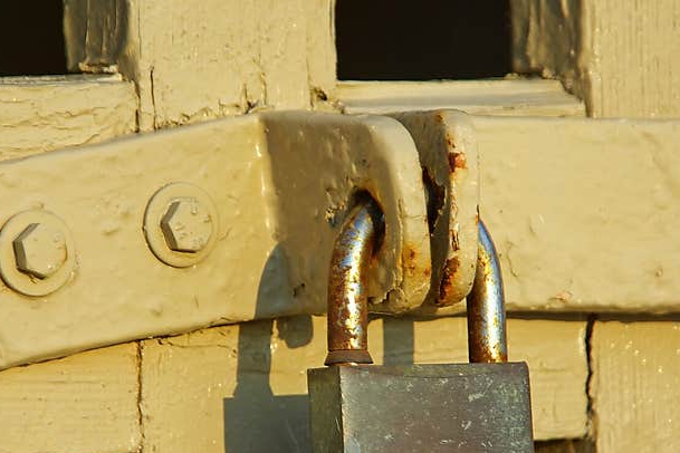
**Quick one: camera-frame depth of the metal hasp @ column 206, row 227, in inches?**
23.1

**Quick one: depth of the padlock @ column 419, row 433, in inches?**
21.8

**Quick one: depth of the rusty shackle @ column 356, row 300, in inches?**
22.0

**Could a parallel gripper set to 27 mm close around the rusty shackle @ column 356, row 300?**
no

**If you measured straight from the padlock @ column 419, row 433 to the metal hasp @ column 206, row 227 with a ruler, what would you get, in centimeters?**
7.9

